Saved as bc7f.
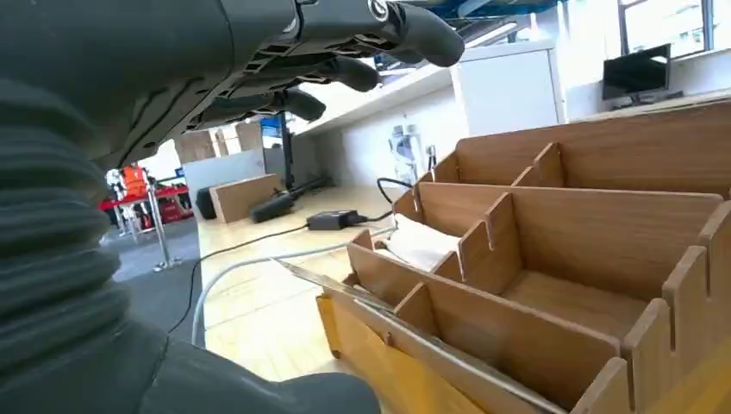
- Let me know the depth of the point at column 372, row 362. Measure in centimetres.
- about 22.6 cm
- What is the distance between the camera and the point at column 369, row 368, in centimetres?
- about 23.4 cm
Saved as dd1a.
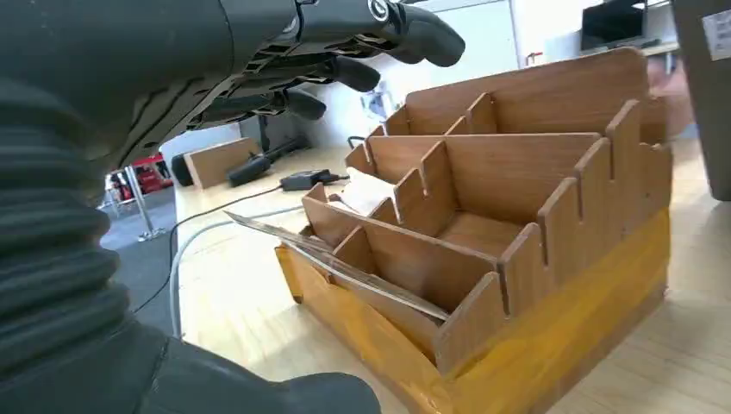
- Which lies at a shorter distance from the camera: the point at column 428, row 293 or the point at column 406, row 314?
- the point at column 406, row 314
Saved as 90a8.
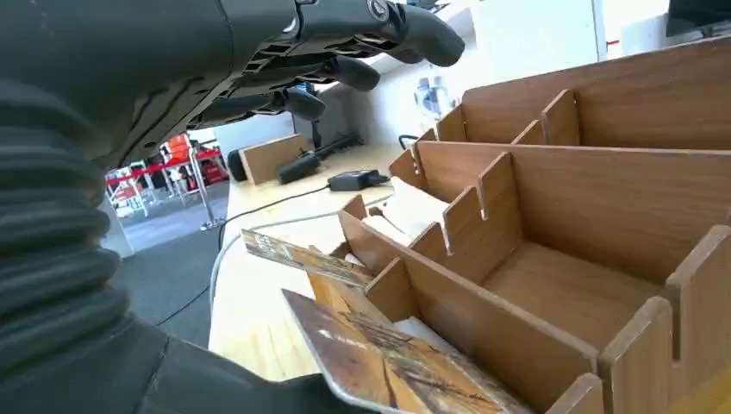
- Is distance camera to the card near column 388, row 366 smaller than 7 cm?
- no
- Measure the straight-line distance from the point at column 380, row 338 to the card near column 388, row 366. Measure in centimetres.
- about 2.1 cm
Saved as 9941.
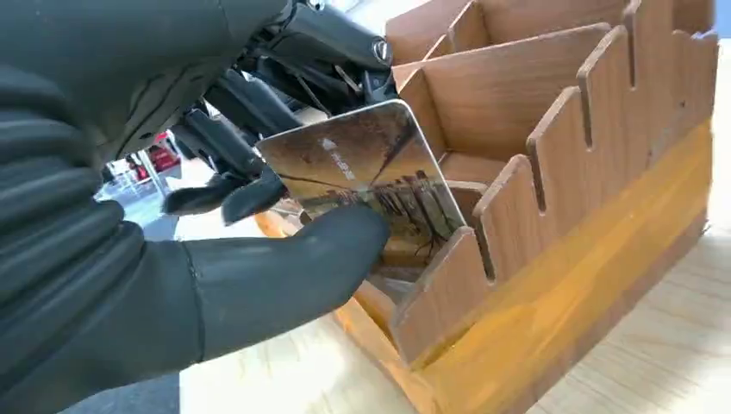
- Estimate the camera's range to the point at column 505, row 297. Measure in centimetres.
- about 11.2 cm
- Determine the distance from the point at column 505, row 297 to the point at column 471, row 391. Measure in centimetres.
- about 3.3 cm
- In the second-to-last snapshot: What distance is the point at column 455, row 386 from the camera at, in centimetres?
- about 10.2 cm
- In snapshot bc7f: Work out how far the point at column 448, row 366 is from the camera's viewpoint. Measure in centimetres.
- about 14.1 cm
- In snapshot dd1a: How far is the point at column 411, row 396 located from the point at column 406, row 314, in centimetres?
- about 5.2 cm
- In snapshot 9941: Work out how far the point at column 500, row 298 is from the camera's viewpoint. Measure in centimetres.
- about 11.1 cm
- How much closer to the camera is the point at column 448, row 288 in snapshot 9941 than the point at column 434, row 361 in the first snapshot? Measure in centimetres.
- 5.2 cm
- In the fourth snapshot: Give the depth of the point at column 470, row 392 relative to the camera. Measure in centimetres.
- about 11.7 cm
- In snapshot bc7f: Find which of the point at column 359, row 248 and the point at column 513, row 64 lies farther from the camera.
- the point at column 513, row 64
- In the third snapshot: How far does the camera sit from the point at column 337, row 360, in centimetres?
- about 7.9 cm
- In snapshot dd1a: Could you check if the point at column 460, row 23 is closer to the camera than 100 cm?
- yes
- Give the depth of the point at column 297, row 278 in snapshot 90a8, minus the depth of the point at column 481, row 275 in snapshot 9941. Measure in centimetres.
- 28.6 cm
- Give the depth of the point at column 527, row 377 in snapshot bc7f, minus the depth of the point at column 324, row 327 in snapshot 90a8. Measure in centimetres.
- 5.6 cm
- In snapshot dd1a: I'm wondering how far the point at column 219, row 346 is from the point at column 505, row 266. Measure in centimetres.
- about 24.0 cm
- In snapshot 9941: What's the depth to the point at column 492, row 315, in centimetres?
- about 11.1 cm
